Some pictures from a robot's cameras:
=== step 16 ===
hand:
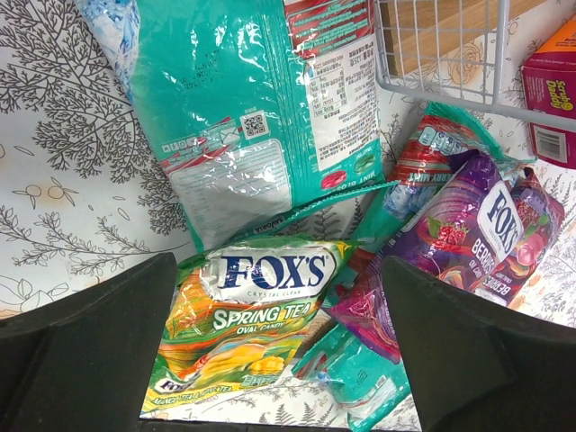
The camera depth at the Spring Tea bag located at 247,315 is 20 cm.
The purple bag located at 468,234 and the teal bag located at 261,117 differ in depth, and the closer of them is the teal bag.
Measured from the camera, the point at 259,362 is 26 cm away.
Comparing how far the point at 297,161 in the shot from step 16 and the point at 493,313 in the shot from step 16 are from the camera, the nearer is the point at 493,313 in the shot from step 16.
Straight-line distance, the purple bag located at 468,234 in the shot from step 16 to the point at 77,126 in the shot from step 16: 23 cm.
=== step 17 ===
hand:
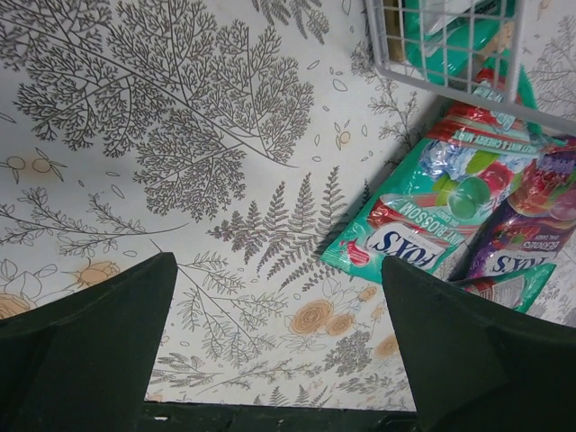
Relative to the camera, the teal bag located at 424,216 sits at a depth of 25 cm.
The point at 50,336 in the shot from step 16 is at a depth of 7 cm.
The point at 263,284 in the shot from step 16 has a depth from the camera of 20 cm.
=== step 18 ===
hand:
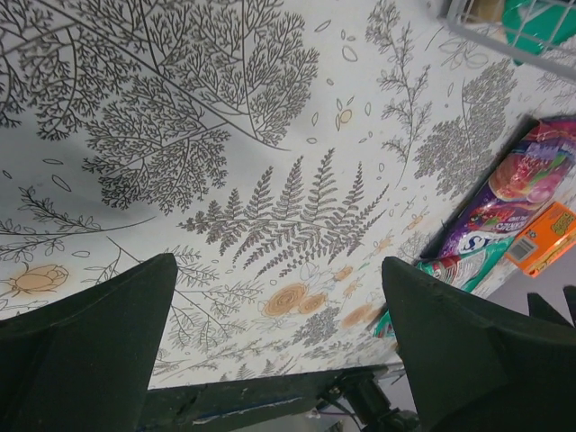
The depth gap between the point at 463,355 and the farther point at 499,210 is 24 cm.
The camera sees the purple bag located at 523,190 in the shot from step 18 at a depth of 31 cm.
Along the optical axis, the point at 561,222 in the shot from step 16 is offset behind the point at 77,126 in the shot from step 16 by 22 cm.
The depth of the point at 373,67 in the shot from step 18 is 17 cm.
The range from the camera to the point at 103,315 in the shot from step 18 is 9 cm.
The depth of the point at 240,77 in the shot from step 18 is 14 cm.
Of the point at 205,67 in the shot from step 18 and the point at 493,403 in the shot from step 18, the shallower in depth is the point at 493,403 in the shot from step 18.
